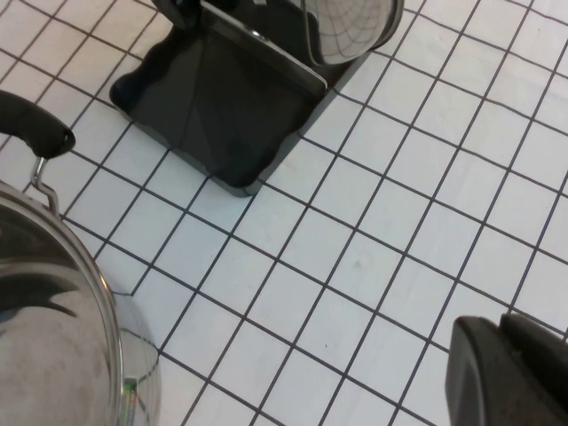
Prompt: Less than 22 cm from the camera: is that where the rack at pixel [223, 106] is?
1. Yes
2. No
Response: 2

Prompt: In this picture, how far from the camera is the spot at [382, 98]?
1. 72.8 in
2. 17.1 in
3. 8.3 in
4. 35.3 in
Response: 2

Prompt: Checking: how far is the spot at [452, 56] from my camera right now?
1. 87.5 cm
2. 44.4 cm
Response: 2

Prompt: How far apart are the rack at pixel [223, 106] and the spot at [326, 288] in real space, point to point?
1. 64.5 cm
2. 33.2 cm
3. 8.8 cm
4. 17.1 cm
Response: 4

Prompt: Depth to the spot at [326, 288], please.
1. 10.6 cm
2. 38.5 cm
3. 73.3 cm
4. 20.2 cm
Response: 2

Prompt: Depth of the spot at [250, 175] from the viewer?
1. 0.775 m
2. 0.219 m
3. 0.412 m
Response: 3

